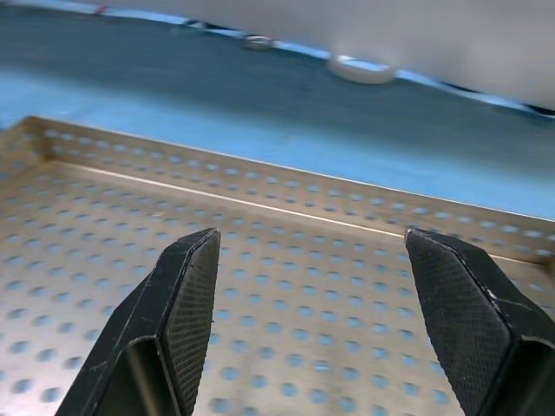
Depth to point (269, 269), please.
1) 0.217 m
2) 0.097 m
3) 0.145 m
1

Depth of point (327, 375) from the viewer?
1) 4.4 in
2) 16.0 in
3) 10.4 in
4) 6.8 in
4

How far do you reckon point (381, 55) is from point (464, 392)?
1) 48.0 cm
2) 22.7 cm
1

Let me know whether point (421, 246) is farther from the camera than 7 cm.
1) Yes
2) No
1

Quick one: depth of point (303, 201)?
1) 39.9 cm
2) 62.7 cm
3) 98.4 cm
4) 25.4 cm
4

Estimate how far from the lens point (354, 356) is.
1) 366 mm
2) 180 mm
2

